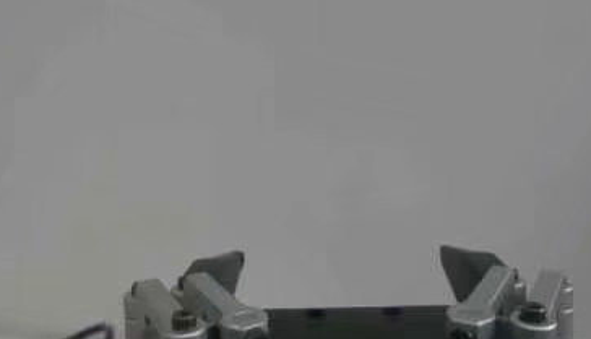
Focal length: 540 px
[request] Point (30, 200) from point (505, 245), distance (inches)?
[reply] 16.8in
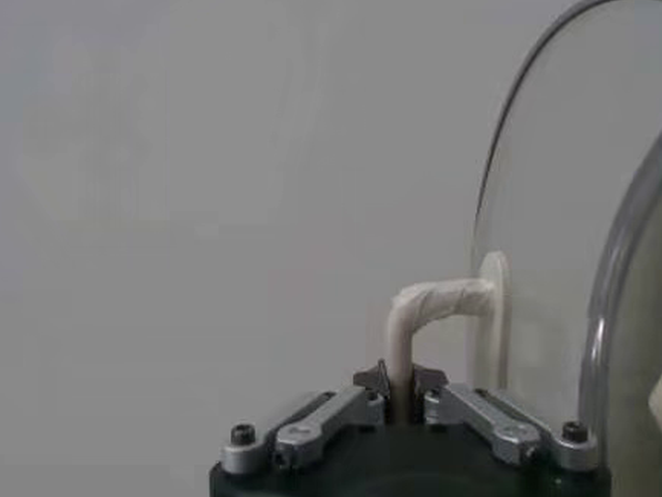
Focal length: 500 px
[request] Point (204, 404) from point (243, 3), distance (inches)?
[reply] 17.0in
